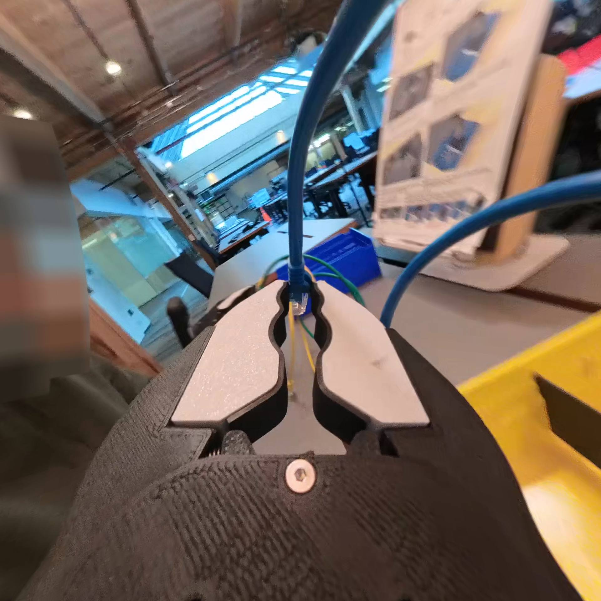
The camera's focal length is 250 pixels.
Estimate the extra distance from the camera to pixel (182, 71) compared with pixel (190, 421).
By about 4274 mm.
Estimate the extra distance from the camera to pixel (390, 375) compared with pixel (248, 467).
By about 25 mm.
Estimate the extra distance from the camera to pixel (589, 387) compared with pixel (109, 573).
By about 179 mm.
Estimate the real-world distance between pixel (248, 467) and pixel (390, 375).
Straight line: 47 mm.
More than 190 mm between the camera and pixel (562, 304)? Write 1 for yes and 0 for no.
1
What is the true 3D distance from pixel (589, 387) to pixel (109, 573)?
~334 mm
